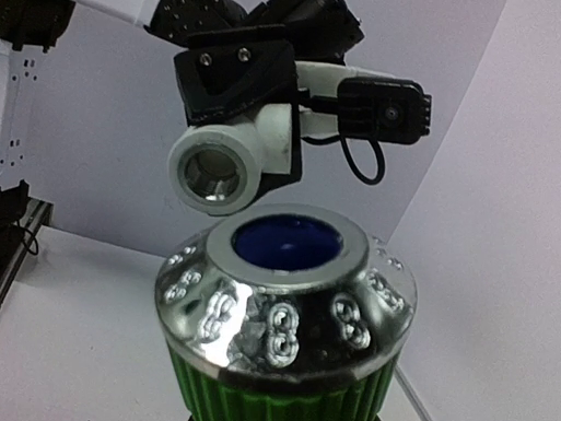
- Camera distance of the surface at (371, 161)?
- 79.0 cm
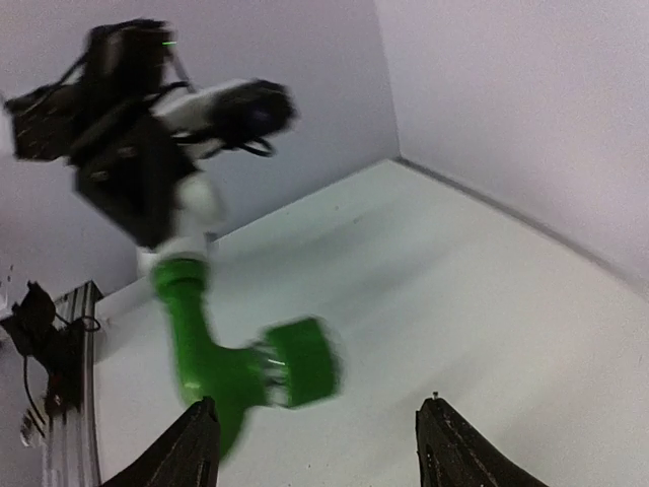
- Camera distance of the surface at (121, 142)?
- 17.0 cm
